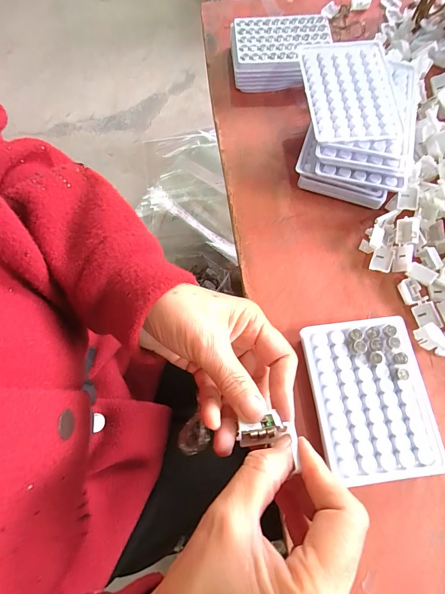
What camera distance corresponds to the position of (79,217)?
0.742 feet

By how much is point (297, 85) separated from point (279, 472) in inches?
17.35

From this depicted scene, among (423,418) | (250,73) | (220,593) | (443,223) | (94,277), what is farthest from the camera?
(250,73)

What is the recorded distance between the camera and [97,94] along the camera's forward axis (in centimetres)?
114.9

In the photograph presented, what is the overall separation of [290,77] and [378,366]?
36.1cm

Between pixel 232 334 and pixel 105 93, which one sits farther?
pixel 105 93

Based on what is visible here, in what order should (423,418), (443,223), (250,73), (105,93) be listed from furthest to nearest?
1. (105,93)
2. (250,73)
3. (443,223)
4. (423,418)

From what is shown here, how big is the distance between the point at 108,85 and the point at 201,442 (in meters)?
1.334

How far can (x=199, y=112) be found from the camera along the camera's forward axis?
1064 mm

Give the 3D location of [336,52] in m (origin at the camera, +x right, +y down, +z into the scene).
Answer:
(0.122, -0.261, 0.334)

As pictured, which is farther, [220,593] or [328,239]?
[328,239]

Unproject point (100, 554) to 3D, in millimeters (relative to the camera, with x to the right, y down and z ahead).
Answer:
(-112, 238, 281)

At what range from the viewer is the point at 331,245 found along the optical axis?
0.335m

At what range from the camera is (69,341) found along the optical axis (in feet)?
0.782

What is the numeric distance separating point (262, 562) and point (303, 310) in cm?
21.3

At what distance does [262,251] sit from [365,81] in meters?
0.208

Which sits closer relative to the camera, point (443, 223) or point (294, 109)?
point (443, 223)

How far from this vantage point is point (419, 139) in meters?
0.365

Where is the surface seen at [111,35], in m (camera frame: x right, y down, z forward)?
(-0.395, -0.923, 1.106)

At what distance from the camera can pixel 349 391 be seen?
0.876ft

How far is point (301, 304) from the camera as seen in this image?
31.0 centimetres

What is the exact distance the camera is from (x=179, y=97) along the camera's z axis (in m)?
1.099

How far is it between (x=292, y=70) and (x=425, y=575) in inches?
20.56
